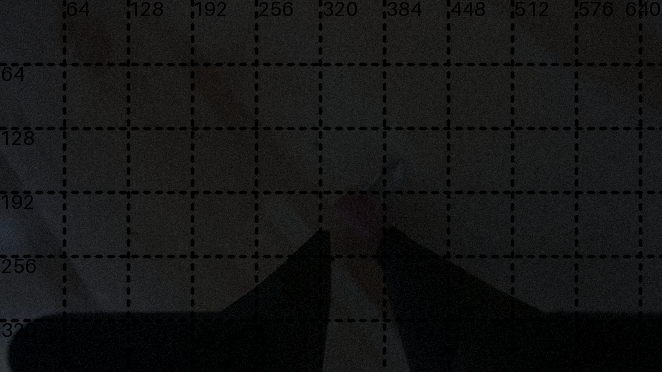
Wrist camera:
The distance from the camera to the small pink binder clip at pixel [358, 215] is four inches.
